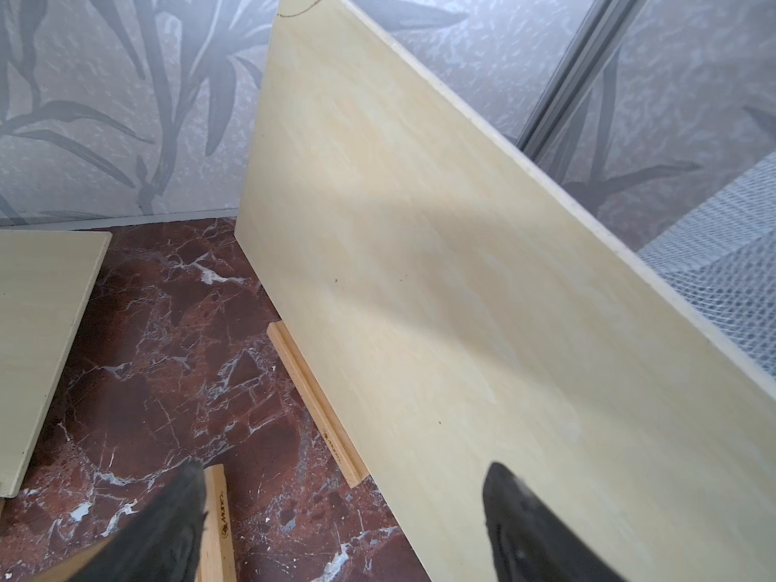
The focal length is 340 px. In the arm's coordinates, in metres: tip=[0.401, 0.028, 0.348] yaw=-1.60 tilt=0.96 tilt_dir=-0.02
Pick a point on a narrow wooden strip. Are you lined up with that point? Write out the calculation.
Narrow wooden strip: pixel (351, 464)
Where the gripper would land if lowered straight down: (343, 481)
Offset right in the picture ≈ 0.008 m
Offset up in the picture ≈ 0.014 m
Picture right, in the arm's axes = (cos(yaw), sin(yaw)) = (cos(-1.60), sin(-1.60)) = (-0.029, -1.000)
Picture up, in the arm's axes = (-sin(yaw), cos(yaw)) = (1.000, -0.029)
Move = offset right * picture right + offset up * picture up = 0.008 * (-0.029, -1.000) + 0.014 * (1.000, -0.029) = (0.014, -0.008) m
Target = tip + move = (0.401, 0.028) + (0.014, -0.008) = (0.415, 0.020) m
Distance to move = sqrt(0.014^2 + (-0.008)^2) = 0.016 m
Lined up (within 0.02 m)? 0.016 < 0.02, so yes
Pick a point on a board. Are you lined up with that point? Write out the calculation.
Board: pixel (491, 337)
Where the gripper would land if lowered straight down: (343, 481)
Offset right in the picture ≈ 0.091 m
Offset up in the picture ≈ 0.074 m
Picture right, in the arm's axes = (cos(yaw), sin(yaw)) = (cos(-1.60), sin(-1.60)) = (-0.029, -1.000)
Picture up, in the arm's axes = (-sin(yaw), cos(yaw)) = (1.000, -0.029)
Move = offset right * picture right + offset up * picture up = 0.091 * (-0.029, -1.000) + 0.074 * (1.000, -0.029) = (0.071, -0.093) m
Target = tip + move = (0.401, 0.028) + (0.071, -0.093) = (0.472, -0.065) m
Distance to move = sqrt(0.071^2 + (-0.093)^2) = 0.117 m
Lined up (within 0.02 m)? 0.117 >= 0.02, so no
